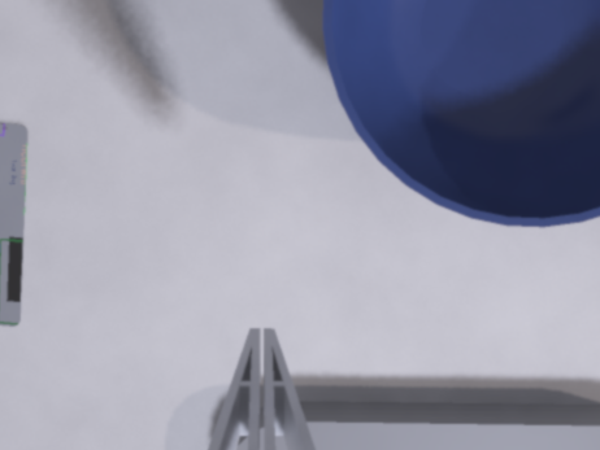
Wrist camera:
<question>Alignment to the bowl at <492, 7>, two components please: lateral and vertical.
A: 9 centimeters to the right, 10 centimeters down B: 9 centimeters to the left, 10 centimeters up C: 9 centimeters to the left, 10 centimeters down D: 9 centimeters to the right, 10 centimeters up</question>
<answer>D: 9 centimeters to the right, 10 centimeters up</answer>
<question>camera image wise should i go up or down to be aiming at the surface at <214, 22>
A: up B: down</question>
<answer>A: up</answer>
<question>Work out how far the gripper fingertips are from the surface at <312, 90>.
A: 11 centimeters B: 6 centimeters</question>
<answer>A: 11 centimeters</answer>
<question>State whether the surface at <214, 22> appears left or right of the gripper.
A: left B: right</question>
<answer>A: left</answer>
<question>Report the depth value at the surface at <214, 22>.
A: 41 centimeters B: 24 centimeters</question>
<answer>B: 24 centimeters</answer>
<question>Along the gripper's pointing direction, would the bowl lie beyond a 5 centimeters advance?
A: Yes B: No</question>
<answer>A: Yes</answer>
